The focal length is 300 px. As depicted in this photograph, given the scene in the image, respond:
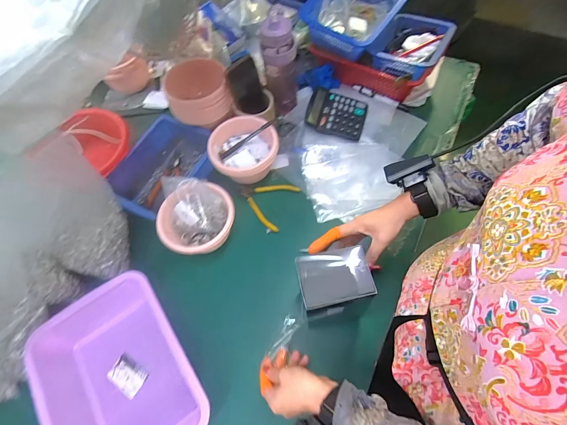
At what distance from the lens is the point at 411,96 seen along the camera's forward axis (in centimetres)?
80.8

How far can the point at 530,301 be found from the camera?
0.204 meters

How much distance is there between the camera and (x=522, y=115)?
1.294 ft

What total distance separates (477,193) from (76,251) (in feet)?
2.362

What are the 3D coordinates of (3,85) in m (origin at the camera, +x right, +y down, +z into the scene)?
(-0.193, -0.088, 0.205)

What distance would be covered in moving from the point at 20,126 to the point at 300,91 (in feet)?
2.419

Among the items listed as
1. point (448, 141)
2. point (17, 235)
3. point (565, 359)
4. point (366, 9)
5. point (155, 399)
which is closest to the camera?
point (565, 359)

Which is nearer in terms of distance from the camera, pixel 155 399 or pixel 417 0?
pixel 155 399

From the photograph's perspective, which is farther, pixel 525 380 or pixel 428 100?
pixel 428 100

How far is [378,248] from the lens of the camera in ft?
1.495

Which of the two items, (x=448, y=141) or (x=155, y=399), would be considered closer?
(x=155, y=399)

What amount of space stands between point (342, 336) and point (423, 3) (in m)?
1.110

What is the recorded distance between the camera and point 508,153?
15.33 inches

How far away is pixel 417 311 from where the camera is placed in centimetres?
38.6

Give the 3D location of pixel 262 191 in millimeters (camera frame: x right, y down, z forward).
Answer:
(-49, -51, 708)

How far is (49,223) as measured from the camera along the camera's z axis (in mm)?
600

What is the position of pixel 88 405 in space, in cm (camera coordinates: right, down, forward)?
(-34.8, 34.4, 53.2)

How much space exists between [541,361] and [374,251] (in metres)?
0.274

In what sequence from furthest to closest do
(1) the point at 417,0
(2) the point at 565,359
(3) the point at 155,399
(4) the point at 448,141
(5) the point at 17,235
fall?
(1) the point at 417,0, (4) the point at 448,141, (5) the point at 17,235, (3) the point at 155,399, (2) the point at 565,359

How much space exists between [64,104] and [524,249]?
37.0cm

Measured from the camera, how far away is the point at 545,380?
0.179 m

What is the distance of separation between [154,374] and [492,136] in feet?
2.206

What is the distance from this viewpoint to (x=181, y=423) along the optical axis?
0.480m
